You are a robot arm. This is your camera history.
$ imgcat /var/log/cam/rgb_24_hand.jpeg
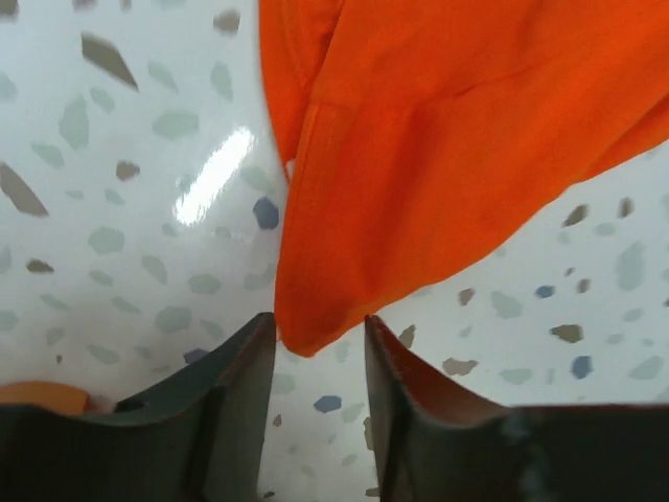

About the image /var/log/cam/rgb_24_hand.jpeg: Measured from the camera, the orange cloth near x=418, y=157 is 172 millimeters away.
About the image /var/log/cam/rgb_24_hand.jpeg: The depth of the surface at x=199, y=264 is 200 millimeters.
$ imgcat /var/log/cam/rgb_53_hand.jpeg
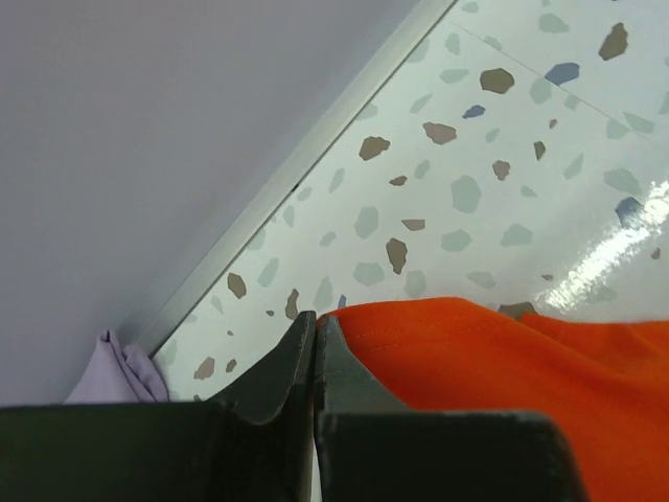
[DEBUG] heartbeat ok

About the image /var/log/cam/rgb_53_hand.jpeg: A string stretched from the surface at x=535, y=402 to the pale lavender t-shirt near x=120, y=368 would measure 260 millimeters.
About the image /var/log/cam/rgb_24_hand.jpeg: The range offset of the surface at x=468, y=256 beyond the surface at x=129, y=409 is 117 millimeters.
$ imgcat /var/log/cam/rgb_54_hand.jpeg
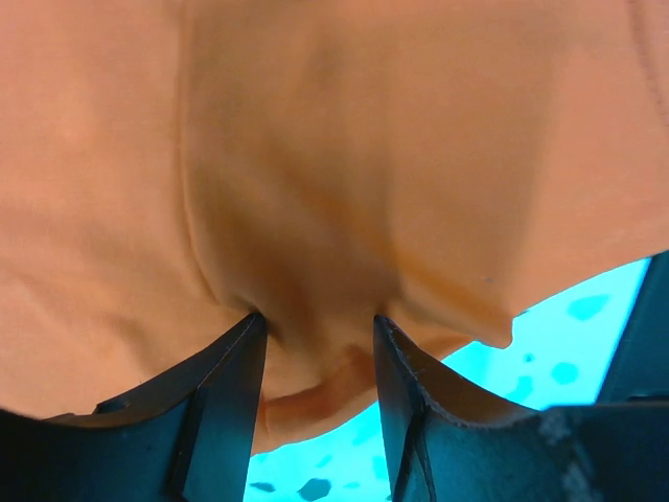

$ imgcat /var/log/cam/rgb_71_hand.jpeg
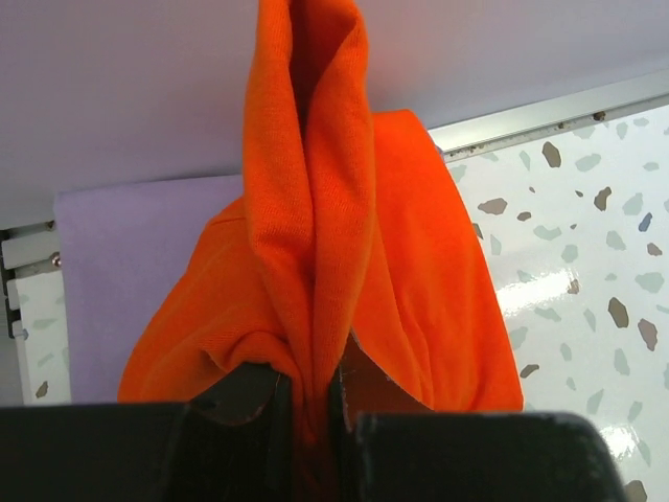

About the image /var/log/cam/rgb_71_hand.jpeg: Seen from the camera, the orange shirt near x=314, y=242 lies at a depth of 94 millimeters.
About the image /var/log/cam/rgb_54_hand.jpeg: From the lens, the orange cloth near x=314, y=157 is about 120 millimeters away.
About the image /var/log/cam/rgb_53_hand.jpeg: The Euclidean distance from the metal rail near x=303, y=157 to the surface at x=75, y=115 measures 136 millimeters.
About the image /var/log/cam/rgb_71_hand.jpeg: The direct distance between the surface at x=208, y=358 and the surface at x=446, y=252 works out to 160 millimeters.
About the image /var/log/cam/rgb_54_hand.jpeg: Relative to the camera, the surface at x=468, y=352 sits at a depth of 164 millimeters.
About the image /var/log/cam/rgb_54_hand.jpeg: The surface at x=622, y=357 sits 166 millimeters from the camera.
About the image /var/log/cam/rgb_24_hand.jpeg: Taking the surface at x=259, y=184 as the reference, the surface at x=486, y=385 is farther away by 43 millimeters.
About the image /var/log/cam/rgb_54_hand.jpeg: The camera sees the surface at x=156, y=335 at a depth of 148 millimeters.
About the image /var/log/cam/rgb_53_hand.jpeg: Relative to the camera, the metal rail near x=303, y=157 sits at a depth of 277 millimeters.
